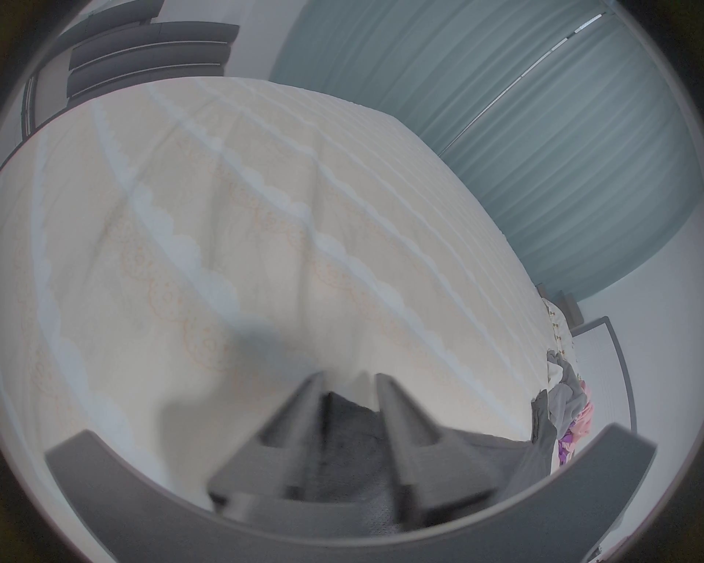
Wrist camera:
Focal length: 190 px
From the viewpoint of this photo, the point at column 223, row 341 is 71mm away.
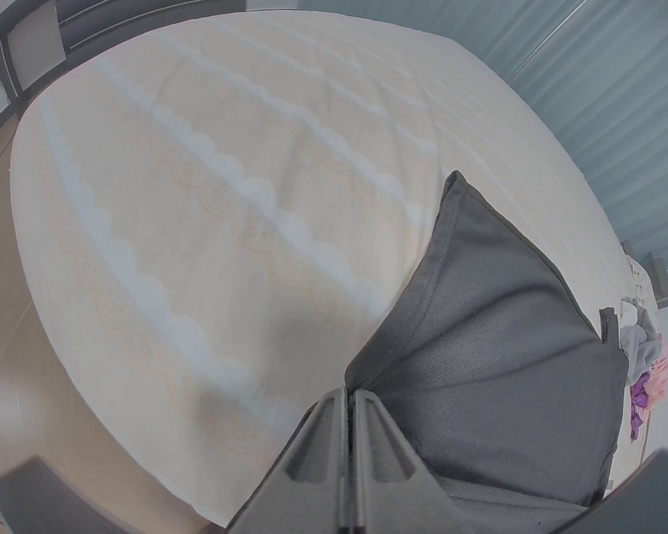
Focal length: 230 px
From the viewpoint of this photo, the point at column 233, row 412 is 87mm away.
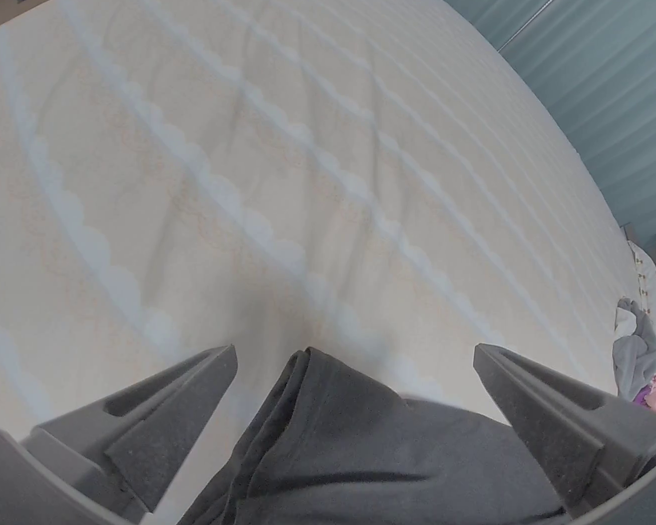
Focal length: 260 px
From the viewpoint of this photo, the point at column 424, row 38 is 372mm away.
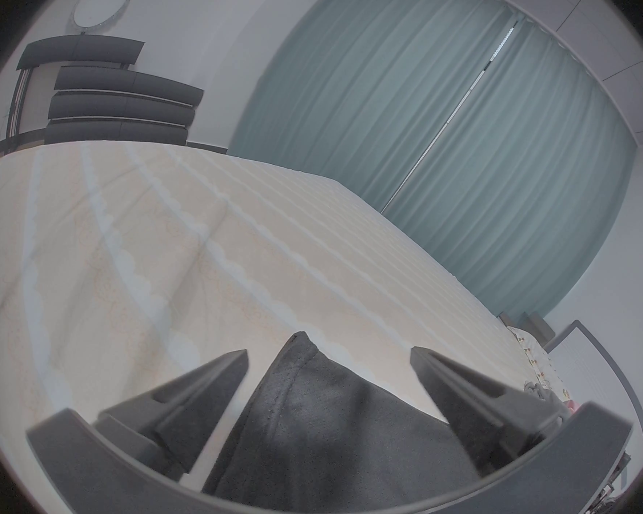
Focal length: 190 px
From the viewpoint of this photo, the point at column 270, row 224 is 254mm away.
